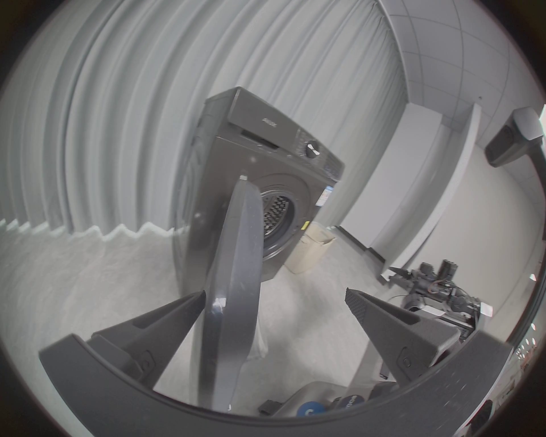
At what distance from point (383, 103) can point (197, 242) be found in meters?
2.438

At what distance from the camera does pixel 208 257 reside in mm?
510

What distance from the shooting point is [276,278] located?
3.321 ft

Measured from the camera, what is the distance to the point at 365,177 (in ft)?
7.089

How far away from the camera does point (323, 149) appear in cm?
50.3

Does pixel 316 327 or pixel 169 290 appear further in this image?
pixel 316 327

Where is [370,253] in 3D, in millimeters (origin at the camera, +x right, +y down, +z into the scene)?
(1899, 683, 2483)

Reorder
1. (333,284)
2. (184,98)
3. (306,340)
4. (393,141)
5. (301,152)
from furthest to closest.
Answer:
(393,141)
(333,284)
(306,340)
(184,98)
(301,152)

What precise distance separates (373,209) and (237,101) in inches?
109.71

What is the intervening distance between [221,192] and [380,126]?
7.679 ft

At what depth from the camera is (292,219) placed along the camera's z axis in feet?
2.223

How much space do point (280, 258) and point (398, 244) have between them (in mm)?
2595

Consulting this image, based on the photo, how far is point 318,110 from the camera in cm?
97.4

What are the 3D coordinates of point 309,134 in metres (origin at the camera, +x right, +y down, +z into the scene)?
(0.120, -0.270, 0.430)

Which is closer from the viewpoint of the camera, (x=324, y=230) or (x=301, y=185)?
(x=301, y=185)

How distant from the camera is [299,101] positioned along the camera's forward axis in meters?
0.822

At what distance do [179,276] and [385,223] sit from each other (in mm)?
2919

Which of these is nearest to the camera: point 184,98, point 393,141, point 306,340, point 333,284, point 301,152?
point 301,152

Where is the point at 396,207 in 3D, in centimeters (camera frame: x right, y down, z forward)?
(213.6, -18.1, 206.9)

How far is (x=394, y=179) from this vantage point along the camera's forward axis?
203.9cm

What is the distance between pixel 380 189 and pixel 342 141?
1484mm

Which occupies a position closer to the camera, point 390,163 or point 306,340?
point 306,340

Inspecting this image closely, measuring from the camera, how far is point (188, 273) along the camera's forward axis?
502mm
